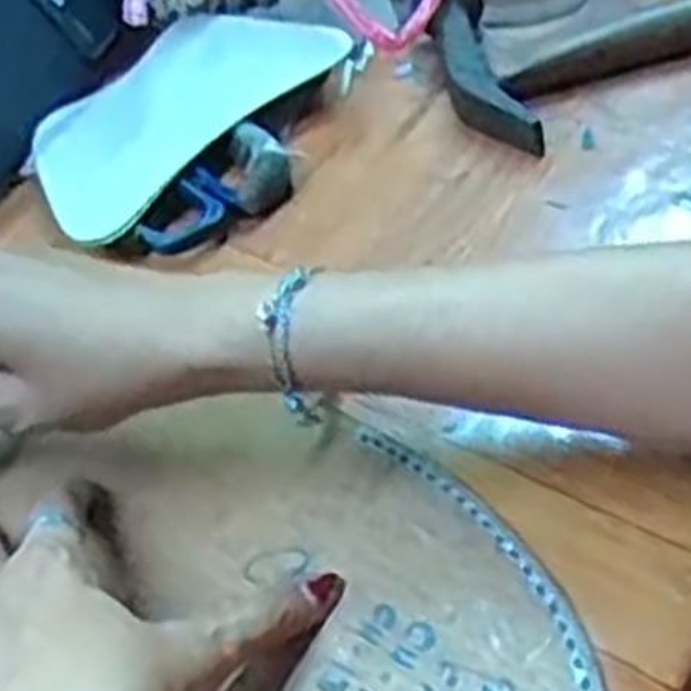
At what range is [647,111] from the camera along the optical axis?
1.861 ft

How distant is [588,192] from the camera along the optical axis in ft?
1.780

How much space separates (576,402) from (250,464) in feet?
0.474

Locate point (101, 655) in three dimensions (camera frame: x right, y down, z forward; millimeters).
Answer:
(-67, 87, 348)

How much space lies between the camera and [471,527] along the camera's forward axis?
436mm

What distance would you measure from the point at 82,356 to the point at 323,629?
0.123 metres

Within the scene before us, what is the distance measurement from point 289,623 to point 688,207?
254mm

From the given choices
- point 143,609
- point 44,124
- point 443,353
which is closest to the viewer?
point 443,353

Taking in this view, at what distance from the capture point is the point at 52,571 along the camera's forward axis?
0.391 m

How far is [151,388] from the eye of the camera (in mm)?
425

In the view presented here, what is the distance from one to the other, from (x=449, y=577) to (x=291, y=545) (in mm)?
61

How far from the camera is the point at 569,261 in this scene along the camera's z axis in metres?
0.404

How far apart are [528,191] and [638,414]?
0.648 ft

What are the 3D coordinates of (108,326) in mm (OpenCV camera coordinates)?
(-77, -6, 420)

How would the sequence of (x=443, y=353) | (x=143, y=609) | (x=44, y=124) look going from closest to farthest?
(x=443, y=353) < (x=143, y=609) < (x=44, y=124)

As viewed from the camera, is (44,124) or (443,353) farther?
(44,124)

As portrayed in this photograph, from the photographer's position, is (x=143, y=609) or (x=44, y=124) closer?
(x=143, y=609)

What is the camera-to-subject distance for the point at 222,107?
1.987 ft

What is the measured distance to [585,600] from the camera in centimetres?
41.0

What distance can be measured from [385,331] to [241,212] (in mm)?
189

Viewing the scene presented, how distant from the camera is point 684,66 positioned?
1.884ft

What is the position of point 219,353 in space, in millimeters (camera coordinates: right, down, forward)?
(-41, 3, 415)
